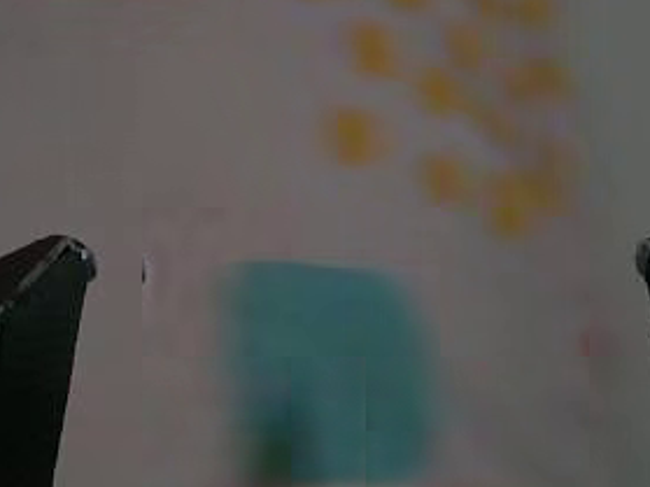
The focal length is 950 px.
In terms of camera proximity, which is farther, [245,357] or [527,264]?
[527,264]

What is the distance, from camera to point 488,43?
0.27 m

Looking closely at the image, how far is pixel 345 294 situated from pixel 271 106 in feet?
0.17

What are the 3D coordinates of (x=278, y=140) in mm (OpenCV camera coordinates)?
(-12, -25, 233)

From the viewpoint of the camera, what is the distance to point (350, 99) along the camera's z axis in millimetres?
244

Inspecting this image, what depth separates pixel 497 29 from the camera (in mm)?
277

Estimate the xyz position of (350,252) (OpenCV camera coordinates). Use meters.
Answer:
(0.006, 0.002, 0.227)

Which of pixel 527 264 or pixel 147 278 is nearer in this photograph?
pixel 147 278

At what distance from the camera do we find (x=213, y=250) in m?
0.22

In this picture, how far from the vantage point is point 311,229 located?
22.7 cm

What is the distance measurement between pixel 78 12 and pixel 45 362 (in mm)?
164

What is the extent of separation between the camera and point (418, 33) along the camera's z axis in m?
0.26

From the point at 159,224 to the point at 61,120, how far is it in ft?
0.12

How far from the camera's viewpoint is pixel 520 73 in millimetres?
277

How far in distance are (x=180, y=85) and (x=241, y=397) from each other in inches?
3.06

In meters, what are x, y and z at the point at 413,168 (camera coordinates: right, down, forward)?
(0.022, -0.019, 0.242)

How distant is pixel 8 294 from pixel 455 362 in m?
0.15

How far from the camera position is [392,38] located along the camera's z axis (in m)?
0.26

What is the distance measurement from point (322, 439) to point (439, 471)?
0.03 meters

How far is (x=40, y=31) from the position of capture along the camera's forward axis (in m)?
0.24
